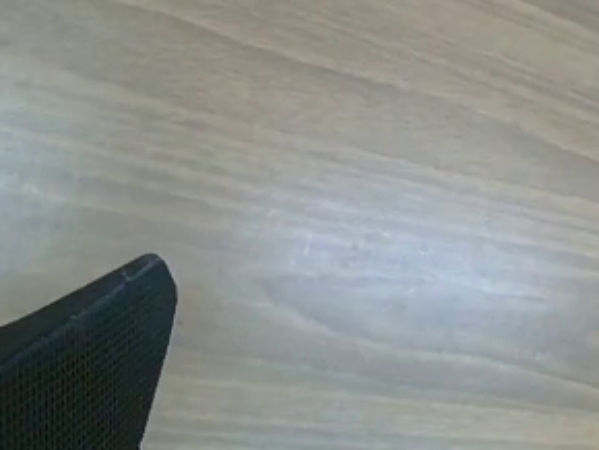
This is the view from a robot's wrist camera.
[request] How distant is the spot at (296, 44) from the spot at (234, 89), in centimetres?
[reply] 2.8cm
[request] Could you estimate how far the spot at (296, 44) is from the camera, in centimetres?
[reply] 28.6cm
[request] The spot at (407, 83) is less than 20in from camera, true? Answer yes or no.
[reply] yes
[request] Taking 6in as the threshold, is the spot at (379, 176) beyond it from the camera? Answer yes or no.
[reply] yes
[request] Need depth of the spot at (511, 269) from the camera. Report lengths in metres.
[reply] 0.310m
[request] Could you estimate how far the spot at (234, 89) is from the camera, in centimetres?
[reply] 27.8cm
